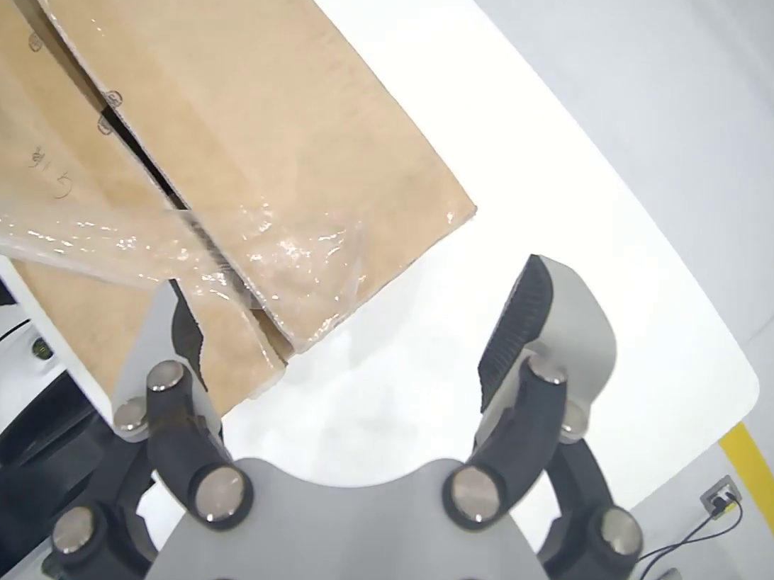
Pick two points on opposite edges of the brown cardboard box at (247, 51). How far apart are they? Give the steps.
Actual span ~ 12.0 cm
Opposite edges: (135, 138), (312, 2)
Apparent span = sqrt((312 - 135)**2 + (138 - 2)**2) = 223 px
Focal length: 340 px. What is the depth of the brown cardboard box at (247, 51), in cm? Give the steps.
Depth = focal length * actual span / apparent span = 340 * 12.0 / 223 = 18.3 cm
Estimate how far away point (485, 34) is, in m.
0.334
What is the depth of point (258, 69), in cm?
17.9
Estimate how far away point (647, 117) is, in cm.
92.2
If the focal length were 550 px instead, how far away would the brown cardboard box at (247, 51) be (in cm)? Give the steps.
Depth = focal length * actual span / apparent span = 550 * 12.0 / 223 = 29.6 cm
